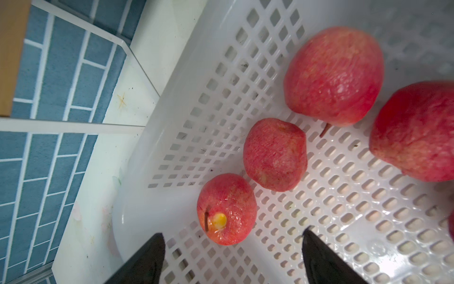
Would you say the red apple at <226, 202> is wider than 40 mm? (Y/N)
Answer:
Y.
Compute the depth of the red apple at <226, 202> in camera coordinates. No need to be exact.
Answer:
143 mm.
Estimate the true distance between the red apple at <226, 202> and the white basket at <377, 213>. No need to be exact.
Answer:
129 mm.
